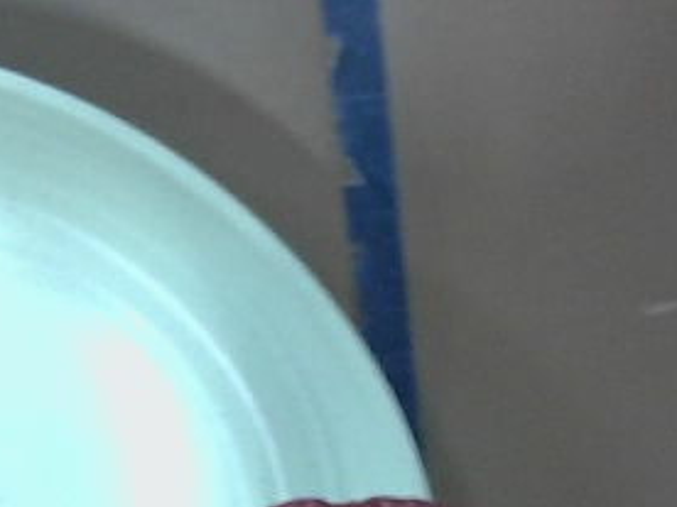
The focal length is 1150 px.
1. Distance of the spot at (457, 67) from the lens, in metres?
0.194 m or so.
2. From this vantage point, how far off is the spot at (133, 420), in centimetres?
21.2 cm or so.
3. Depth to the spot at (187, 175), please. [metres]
The depth is 0.176 m.
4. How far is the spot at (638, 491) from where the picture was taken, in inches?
That's 8.5 in.
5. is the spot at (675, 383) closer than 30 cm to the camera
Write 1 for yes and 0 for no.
1
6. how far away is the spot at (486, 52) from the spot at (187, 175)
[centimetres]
5.4 cm or so.
